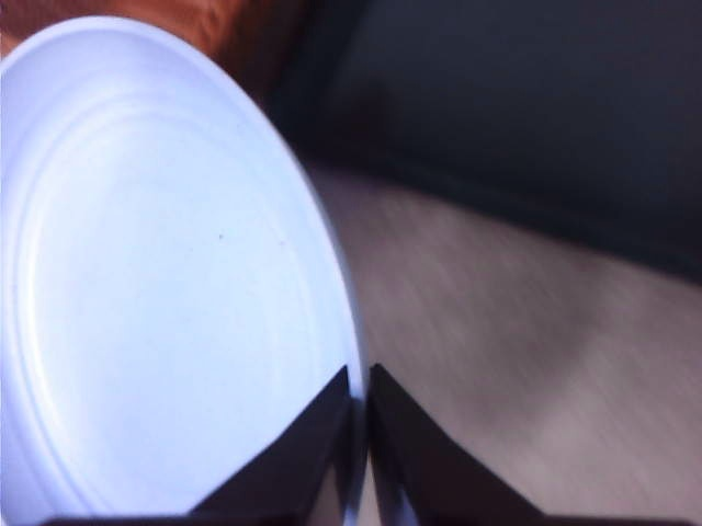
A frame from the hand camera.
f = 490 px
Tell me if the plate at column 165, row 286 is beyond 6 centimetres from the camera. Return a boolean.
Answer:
true
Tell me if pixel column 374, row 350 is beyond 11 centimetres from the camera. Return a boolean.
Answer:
true
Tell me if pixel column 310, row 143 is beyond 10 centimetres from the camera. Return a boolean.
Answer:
true
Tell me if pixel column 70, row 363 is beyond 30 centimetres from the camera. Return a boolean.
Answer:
false
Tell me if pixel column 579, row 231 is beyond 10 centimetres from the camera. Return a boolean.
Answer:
true
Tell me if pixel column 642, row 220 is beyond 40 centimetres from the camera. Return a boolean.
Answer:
false
